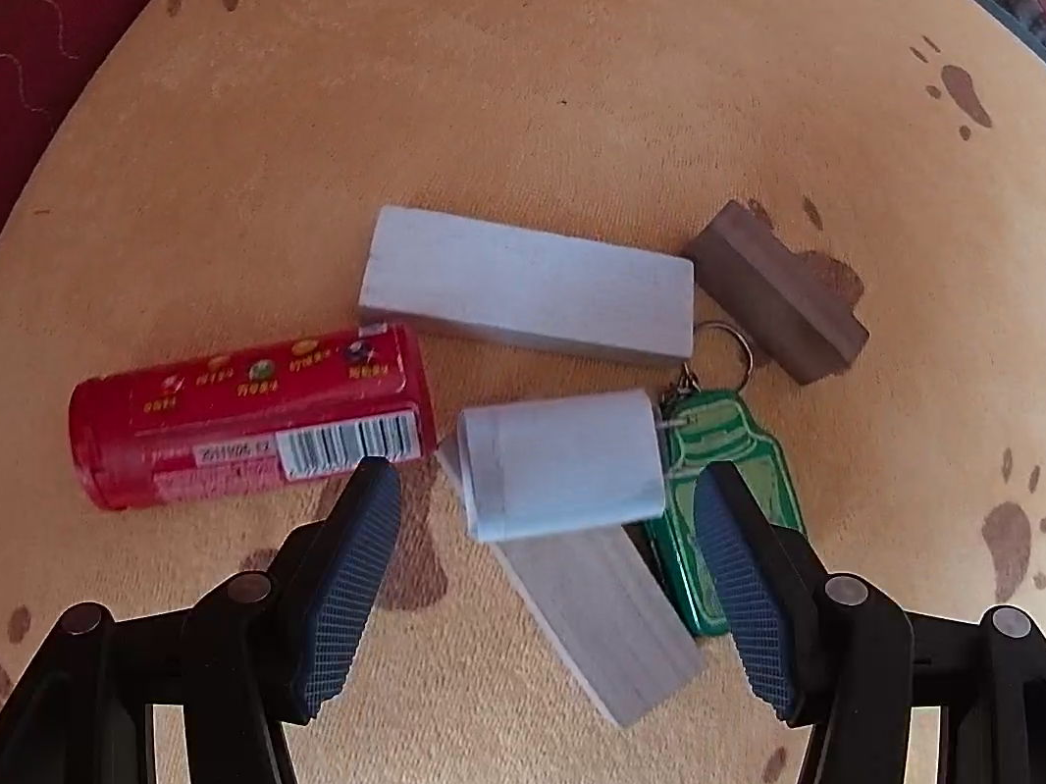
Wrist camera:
Does the white block @ (463, 278) measure wider than 2 cm across? Answer yes or no.
Answer: yes
how far the keychain @ (703, 428) from the brown block @ (747, 269)
No need to be exact. Tell me briefly.
Answer: Just about 5 cm.
Give me the longest visible dimension of the white block @ (463, 278). No need to be exact. Tell me briefly.
Answer: 9 cm end to end.
